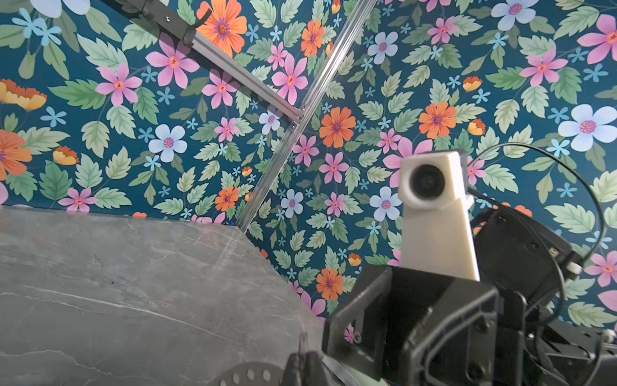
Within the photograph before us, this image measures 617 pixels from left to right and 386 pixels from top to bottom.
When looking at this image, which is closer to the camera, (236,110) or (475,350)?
(475,350)

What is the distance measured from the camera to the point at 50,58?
1.461 feet

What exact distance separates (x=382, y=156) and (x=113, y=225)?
26.02 inches

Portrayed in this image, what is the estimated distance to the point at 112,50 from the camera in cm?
49.9

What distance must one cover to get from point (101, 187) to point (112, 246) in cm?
14.0

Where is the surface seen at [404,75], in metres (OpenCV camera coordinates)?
(0.259, -0.293, 0.765)

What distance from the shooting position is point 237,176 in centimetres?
85.0

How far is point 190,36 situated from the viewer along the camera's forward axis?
53.4cm

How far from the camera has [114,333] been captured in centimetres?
37.9

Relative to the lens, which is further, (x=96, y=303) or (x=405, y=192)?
(x=96, y=303)

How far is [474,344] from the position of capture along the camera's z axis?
13.7cm

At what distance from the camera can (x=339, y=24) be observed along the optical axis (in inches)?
32.77

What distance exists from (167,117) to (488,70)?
29.29 inches

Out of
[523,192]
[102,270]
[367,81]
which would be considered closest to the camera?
[102,270]

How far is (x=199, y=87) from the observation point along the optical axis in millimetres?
638

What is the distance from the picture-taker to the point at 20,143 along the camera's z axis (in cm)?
46.1

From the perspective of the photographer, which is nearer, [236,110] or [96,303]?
[96,303]

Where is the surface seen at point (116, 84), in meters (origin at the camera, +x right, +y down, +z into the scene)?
(-0.360, -0.189, 0.525)

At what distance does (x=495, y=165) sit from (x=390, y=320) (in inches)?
23.45

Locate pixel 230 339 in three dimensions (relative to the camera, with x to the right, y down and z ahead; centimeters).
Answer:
(-14.4, 25.3, 48.7)

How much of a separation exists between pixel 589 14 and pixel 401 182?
72.6cm

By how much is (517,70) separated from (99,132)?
89.1 centimetres

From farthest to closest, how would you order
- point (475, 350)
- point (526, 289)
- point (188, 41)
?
point (188, 41) > point (526, 289) > point (475, 350)
